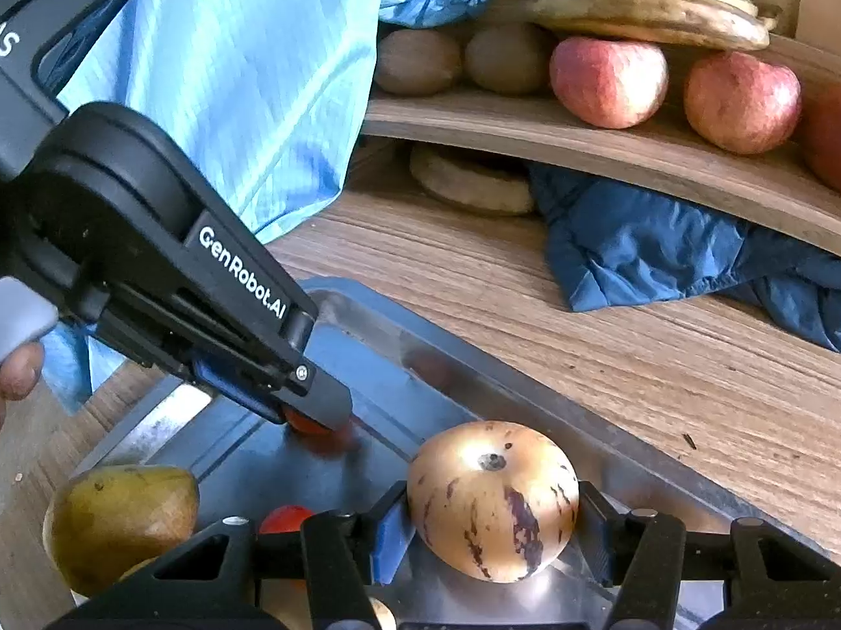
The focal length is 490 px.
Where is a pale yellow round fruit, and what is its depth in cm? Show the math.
Pixel: (493, 492)
Edges: (408, 501), (577, 501)
Apparent size = 577 - 408 = 169 px
True size ~ 4.4 cm
Distance = focal length * true size / apparent size = 490 * 4.4 / 169 = 12.8 cm
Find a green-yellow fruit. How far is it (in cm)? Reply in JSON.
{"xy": [114, 518], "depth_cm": 12.4}
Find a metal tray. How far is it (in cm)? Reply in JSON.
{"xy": [417, 381], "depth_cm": 21.2}
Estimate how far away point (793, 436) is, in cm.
18.8
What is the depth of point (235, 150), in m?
0.228
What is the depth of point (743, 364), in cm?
21.5
